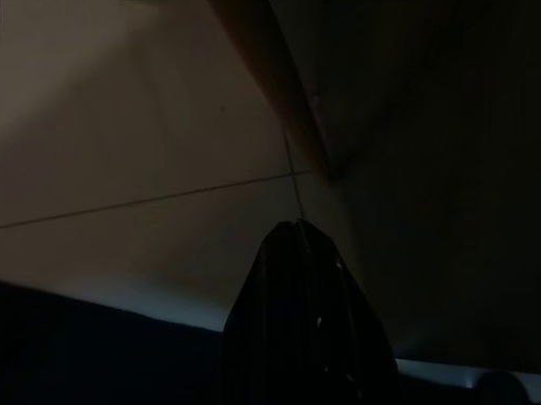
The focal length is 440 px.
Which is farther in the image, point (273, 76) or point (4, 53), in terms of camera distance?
point (4, 53)

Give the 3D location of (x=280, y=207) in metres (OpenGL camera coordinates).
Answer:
(0.018, -0.007, -0.758)

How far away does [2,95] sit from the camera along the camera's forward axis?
847mm

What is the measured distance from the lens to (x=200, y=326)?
69.9cm

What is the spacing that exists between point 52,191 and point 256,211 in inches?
14.90

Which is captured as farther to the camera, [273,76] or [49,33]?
[49,33]

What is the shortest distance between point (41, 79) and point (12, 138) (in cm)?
13.0

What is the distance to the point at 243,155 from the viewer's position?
79.3 centimetres

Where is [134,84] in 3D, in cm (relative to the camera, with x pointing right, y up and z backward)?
(-26.2, 23.0, -83.6)

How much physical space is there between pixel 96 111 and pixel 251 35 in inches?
21.36

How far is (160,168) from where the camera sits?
797 millimetres

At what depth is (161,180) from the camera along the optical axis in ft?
2.596

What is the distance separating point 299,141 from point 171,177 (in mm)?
285

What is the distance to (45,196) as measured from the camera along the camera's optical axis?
792 millimetres

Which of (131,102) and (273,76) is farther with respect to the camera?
(131,102)

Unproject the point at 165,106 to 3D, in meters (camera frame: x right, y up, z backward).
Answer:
(-0.198, 0.185, -0.824)

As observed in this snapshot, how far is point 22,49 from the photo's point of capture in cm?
87.1

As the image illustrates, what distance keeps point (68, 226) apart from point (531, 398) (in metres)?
0.784

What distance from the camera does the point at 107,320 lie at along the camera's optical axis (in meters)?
0.707

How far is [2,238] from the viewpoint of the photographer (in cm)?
77.1

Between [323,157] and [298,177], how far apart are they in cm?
9.0
